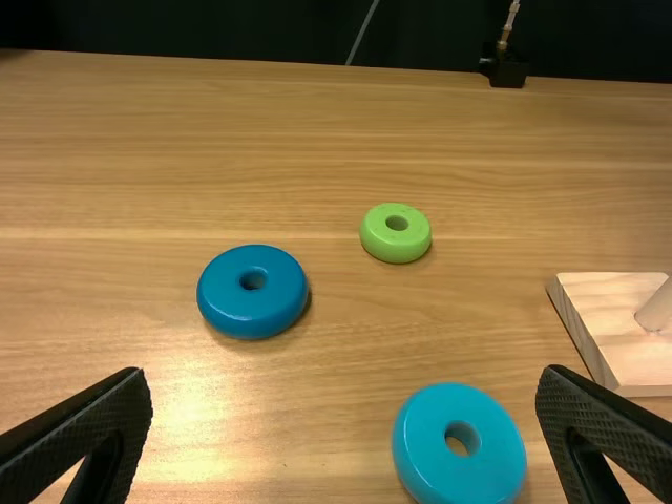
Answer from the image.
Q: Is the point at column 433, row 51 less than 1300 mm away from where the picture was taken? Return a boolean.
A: True
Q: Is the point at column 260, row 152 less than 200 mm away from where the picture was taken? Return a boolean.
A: False
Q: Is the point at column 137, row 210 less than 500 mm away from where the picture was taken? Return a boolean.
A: True
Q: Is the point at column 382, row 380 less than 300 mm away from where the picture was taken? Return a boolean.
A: True
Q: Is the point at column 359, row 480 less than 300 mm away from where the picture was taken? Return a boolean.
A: True
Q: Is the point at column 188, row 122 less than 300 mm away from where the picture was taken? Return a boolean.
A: False
